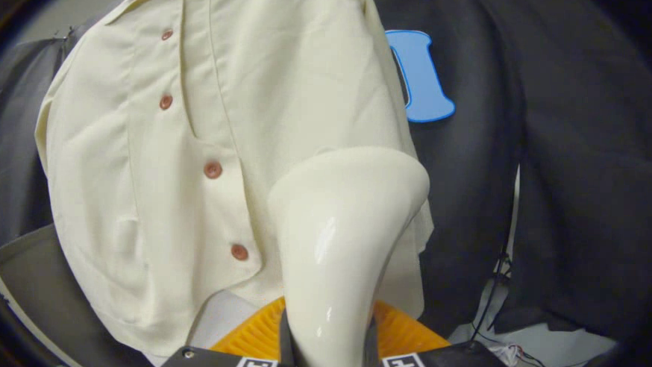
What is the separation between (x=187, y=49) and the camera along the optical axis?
0.551 feet

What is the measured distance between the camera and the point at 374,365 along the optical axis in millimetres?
60

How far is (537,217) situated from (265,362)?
0.892m

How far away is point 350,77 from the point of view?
0.188m

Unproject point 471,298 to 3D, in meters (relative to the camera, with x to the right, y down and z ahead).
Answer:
(0.550, 0.489, 0.700)

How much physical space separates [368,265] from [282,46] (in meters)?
0.206

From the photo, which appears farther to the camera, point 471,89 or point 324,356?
point 471,89

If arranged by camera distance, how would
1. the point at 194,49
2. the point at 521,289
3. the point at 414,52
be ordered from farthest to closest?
the point at 521,289
the point at 414,52
the point at 194,49

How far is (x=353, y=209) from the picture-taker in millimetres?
107

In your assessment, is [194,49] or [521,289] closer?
[194,49]

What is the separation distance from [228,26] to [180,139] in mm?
130

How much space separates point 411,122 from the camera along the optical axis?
0.529m

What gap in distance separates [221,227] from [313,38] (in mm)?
205

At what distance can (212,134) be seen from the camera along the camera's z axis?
17.6 cm

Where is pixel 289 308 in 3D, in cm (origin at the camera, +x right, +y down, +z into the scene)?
(-1.8, 6.8, 10.1)

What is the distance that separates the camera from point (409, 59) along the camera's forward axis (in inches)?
19.53

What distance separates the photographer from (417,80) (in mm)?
505
